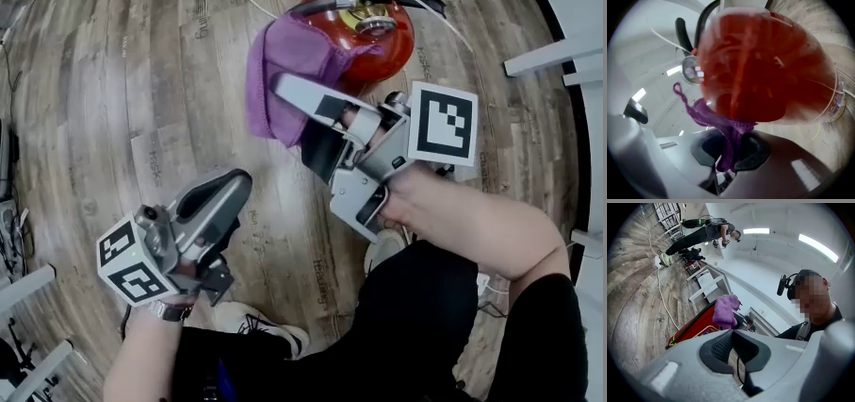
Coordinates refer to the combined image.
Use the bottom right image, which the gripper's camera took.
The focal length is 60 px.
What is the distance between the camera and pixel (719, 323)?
~155 mm
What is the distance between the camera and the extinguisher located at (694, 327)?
~202 mm
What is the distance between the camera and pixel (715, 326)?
~223 mm
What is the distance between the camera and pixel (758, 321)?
~820 mm
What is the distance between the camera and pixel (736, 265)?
~2612 mm
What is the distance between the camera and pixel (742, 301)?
~1661 mm
